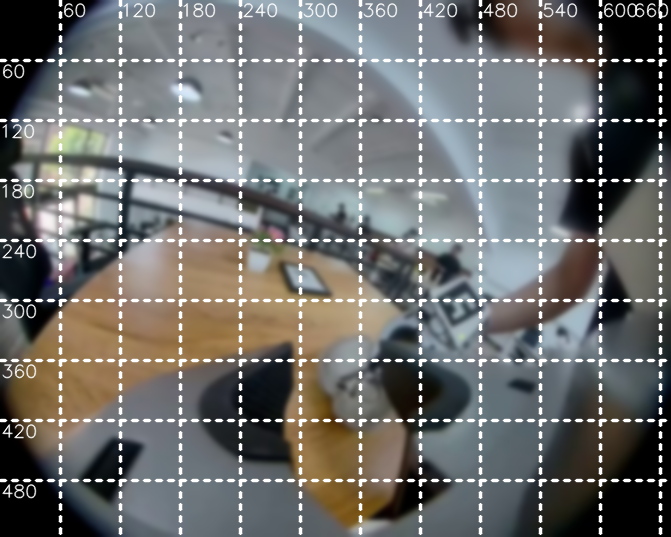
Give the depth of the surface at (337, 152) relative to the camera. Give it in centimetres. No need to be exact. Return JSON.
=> {"value_cm": 482}
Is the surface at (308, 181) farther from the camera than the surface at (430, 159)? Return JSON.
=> {"value": true}
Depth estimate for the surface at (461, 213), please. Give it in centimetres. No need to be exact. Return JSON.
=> {"value_cm": 385}
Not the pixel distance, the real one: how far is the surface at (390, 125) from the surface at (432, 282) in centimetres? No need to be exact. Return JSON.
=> {"value_cm": 331}
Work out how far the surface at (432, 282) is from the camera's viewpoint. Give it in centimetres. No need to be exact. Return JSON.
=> {"value_cm": 240}
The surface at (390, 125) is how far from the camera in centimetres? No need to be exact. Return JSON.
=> {"value_cm": 260}
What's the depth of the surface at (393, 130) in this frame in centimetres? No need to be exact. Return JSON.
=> {"value_cm": 272}
